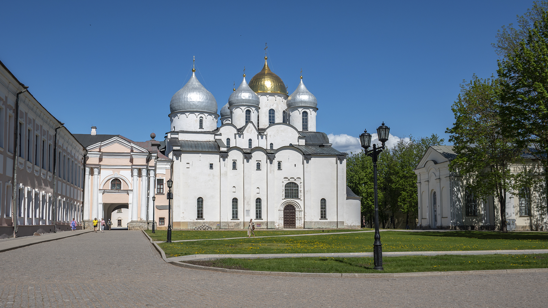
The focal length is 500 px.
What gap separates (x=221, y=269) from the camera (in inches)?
500

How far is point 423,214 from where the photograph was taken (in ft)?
179

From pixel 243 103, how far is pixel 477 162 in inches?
1248

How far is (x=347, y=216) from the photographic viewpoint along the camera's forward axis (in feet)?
196

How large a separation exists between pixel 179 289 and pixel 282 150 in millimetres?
49550

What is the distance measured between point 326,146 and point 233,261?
49.8 m

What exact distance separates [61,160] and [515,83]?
3419cm

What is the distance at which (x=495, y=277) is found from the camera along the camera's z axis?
1191 cm

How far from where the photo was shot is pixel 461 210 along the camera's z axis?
48.8 meters

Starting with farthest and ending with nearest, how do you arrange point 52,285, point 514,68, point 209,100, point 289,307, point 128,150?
point 209,100
point 128,150
point 514,68
point 52,285
point 289,307

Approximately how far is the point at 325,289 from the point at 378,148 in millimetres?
5585

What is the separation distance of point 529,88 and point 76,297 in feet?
98.0

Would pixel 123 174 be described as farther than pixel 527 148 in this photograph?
Yes

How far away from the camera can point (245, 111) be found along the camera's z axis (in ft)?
210

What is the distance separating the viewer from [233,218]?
5688cm

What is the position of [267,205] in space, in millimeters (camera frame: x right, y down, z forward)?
(-748, 5964, 57875)

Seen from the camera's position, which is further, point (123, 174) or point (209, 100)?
point (209, 100)

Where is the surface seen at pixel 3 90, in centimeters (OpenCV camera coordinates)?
(-1395, -329, 2564)

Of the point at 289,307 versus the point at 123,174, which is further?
the point at 123,174

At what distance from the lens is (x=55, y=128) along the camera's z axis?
38.7 meters

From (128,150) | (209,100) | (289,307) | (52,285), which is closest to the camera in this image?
(289,307)

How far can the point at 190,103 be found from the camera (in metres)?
61.0

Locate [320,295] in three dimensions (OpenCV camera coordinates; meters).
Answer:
(0.87, 2.67, 9.38)
